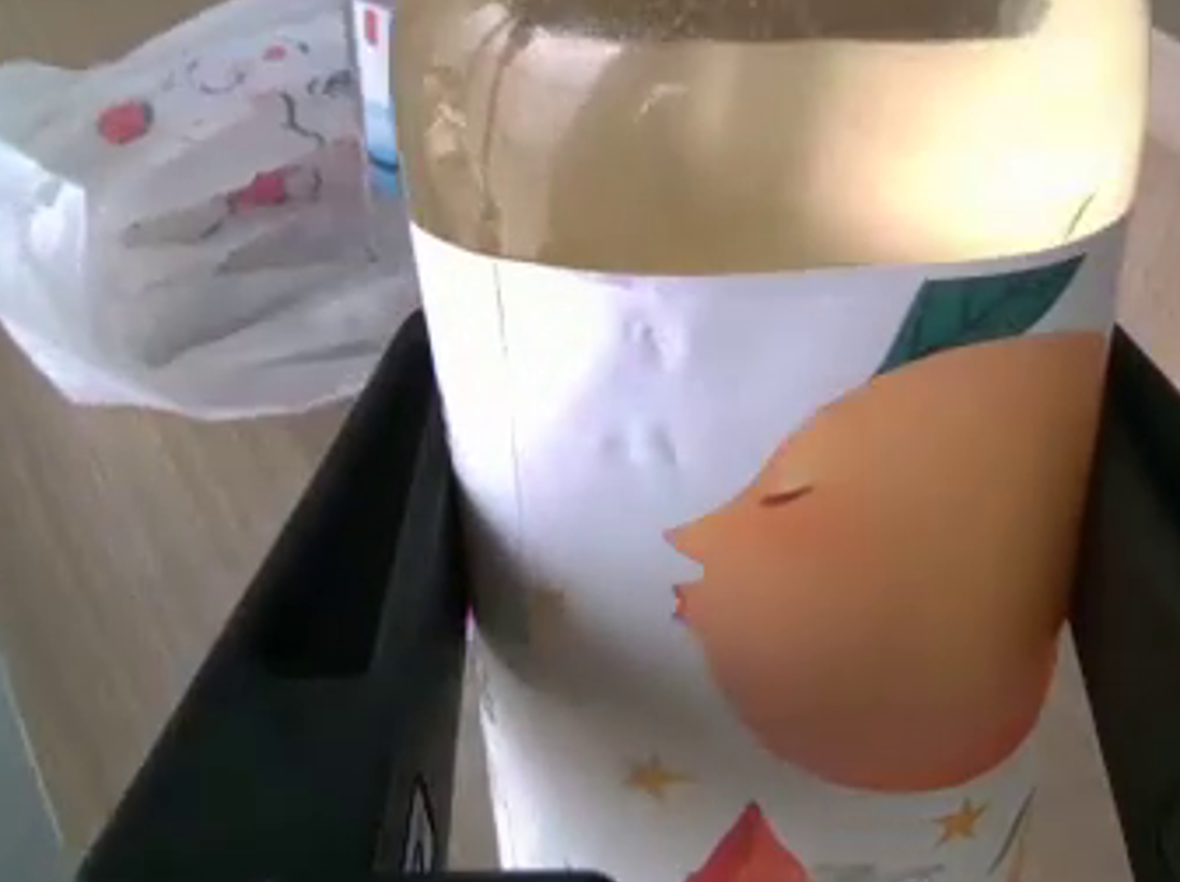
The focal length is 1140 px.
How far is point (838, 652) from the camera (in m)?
0.094
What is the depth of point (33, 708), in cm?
40.5
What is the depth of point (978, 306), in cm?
8.3
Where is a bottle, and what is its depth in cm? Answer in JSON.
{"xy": [772, 355], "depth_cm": 8.2}
